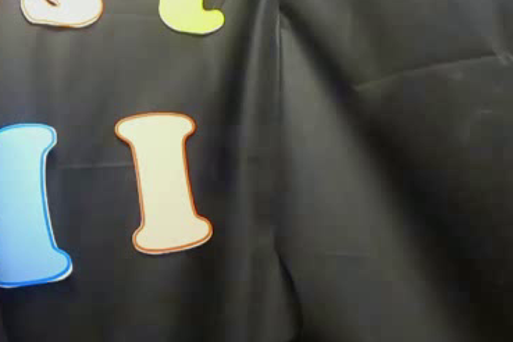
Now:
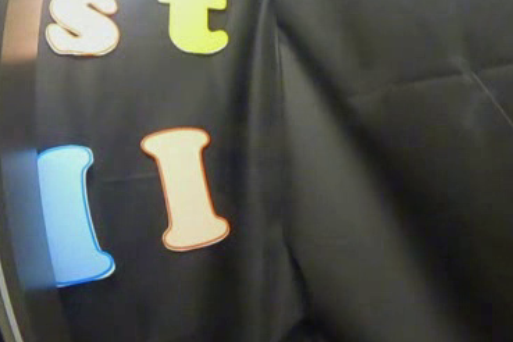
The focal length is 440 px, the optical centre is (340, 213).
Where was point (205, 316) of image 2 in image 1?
[178, 331]
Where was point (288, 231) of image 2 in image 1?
[280, 237]
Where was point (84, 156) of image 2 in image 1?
[46, 137]
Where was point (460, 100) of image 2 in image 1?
[493, 85]
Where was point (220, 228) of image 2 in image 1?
[201, 230]
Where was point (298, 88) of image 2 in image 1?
[300, 75]
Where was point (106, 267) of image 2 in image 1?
[62, 268]
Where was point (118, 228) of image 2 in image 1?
[80, 223]
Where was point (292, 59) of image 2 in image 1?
[295, 43]
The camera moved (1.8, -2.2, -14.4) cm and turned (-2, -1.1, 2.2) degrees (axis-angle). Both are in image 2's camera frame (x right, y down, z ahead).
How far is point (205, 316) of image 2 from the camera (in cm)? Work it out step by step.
In image 1: (178, 331)
Lens distortion: too large to triangulate
Depth ~ 99.4 cm
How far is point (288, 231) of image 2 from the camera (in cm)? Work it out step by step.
In image 1: (280, 237)
Lens distortion: small
With the camera's turn undone = (280, 237) rotated by (2, 1.1, -2.2) degrees = (289, 224)
Disparity in y = 224 - 231 = -7 px, too small to triangulate
Depth ~ 111.9 cm
